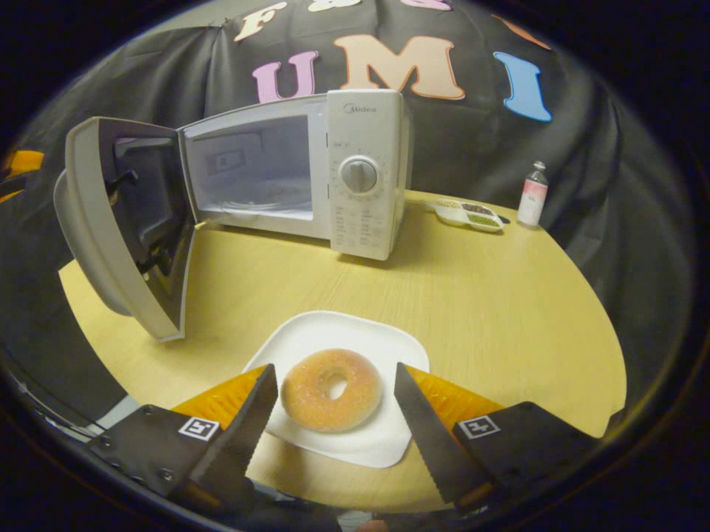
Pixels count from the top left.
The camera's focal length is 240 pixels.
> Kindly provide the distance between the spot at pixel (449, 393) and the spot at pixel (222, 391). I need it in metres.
Around 0.12m.
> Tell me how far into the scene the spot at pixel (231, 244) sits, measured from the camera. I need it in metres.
About 0.37m from the camera.
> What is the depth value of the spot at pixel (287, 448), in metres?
Roughly 0.12m.
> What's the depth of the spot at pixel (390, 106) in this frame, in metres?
Looks like 0.19m.
